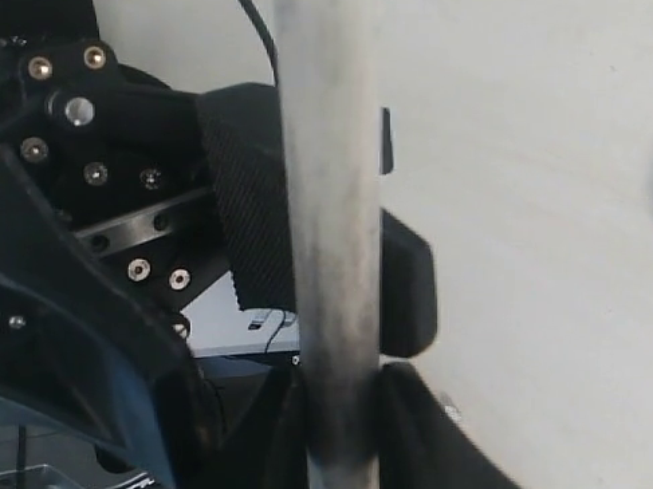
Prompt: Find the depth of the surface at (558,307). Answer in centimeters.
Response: 34 cm

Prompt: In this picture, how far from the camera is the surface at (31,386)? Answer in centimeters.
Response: 13 cm

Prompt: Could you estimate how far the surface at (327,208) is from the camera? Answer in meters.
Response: 0.09 m

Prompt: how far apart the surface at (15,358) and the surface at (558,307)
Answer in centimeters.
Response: 28 cm

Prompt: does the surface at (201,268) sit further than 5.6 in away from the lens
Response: yes

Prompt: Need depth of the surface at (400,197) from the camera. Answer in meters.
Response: 0.46 m

